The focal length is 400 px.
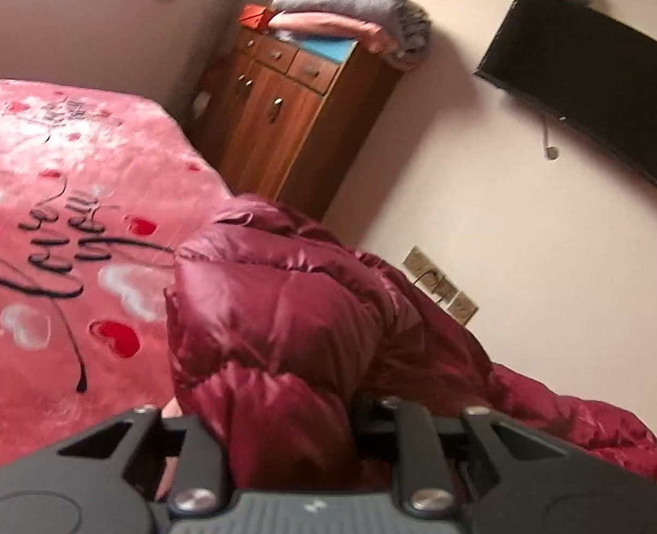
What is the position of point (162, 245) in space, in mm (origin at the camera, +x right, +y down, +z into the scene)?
(-223, -30, 514)

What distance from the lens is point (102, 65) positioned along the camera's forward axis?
1646mm

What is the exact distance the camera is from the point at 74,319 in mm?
348

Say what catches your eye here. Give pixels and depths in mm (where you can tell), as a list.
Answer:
- television (597,77): 866 mm
- shiny maroon puffer jacket (295,309)
- wooden cabinet (285,125): 1470 mm

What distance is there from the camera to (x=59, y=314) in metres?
0.341

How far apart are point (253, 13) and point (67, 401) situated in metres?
1.855

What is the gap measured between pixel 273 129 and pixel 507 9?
1.006 metres

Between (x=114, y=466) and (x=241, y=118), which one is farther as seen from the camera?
(x=241, y=118)

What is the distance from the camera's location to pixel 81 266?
40.9 cm

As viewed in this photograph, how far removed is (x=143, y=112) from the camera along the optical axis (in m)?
0.986

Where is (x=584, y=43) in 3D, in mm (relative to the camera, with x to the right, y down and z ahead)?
(751, -662, 879)

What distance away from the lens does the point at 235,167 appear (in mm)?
1688

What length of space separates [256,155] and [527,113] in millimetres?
1036

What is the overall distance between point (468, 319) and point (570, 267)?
374mm

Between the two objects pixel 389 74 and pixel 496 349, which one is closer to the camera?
pixel 496 349

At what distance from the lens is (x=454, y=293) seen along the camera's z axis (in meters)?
1.281

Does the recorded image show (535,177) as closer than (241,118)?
Yes

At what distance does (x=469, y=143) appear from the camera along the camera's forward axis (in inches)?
49.26
